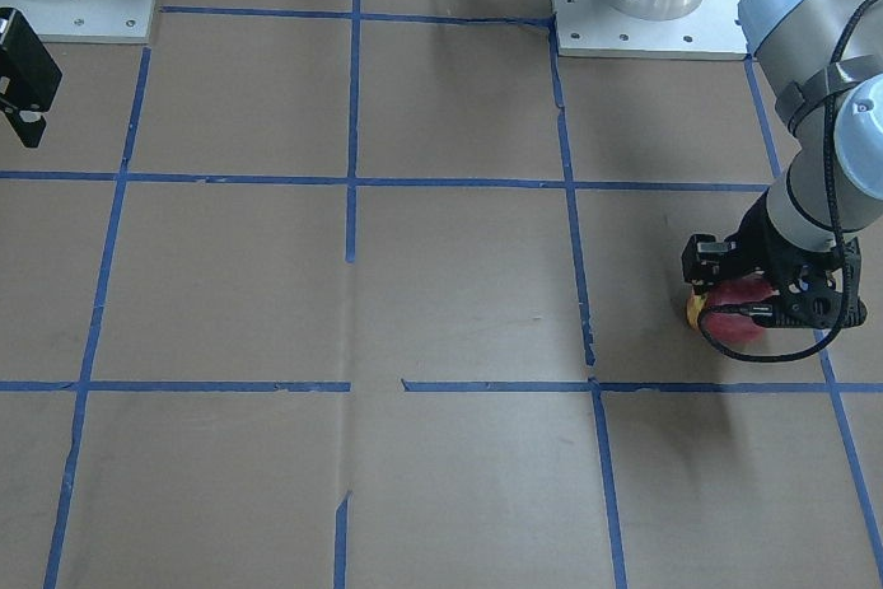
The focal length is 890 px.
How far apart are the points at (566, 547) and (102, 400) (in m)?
0.450
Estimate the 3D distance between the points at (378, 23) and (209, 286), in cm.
40.4
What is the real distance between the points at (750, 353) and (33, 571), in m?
0.697
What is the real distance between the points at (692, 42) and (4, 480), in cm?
89.1
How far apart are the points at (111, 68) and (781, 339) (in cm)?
80.0
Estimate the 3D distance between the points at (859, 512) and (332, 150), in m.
0.637
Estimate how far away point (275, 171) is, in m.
0.976
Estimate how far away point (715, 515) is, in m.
0.806
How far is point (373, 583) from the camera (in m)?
0.764
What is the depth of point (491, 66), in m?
1.061
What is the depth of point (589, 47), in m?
1.080
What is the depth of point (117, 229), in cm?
93.1
